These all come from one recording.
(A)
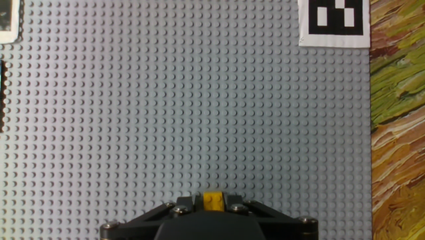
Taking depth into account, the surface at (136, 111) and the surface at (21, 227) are 14.0 centimetres apart.
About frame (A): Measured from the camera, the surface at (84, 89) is 26.7 centimetres away.
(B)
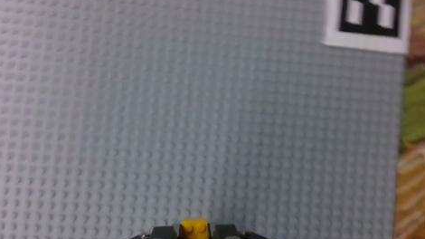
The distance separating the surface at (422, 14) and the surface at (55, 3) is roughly 27.7 centimetres.
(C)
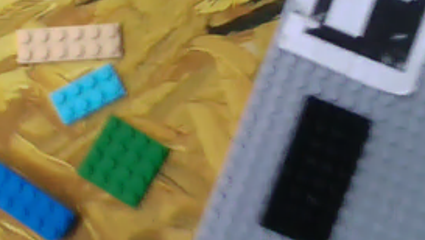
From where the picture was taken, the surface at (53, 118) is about 32.6 centimetres away.
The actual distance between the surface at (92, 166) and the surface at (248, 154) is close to 7.2 centimetres.
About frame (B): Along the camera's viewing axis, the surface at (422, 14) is 32.2 centimetres out.
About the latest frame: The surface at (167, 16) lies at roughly 32.9 centimetres from the camera.
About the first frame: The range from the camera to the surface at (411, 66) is 27.6 centimetres.
